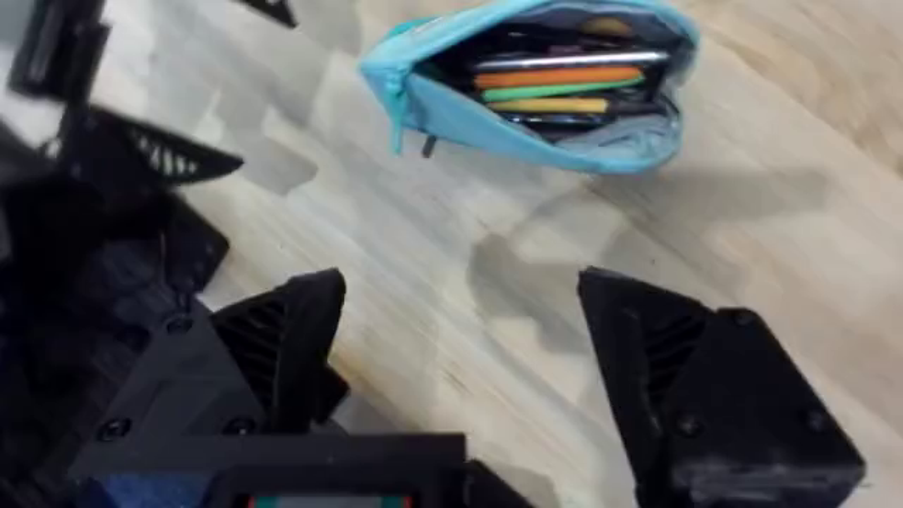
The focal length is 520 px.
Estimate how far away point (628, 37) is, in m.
0.344
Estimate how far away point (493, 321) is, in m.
0.439
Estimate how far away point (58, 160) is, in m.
0.312
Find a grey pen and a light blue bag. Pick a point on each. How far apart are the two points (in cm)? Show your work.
Grey pen: pixel (613, 57), depth ~ 35.0 cm
Light blue bag: pixel (428, 106), depth ~ 35.6 cm
Difference in the image plane ~ 13.0 cm
Depth difference = 35.6 - 35.0 = 0.6 cm
Distance = sqrt(difference in the image plane**2 + depth difference**2) = sqrt(13.0**2 + 0.6**2) = 13.0 cm
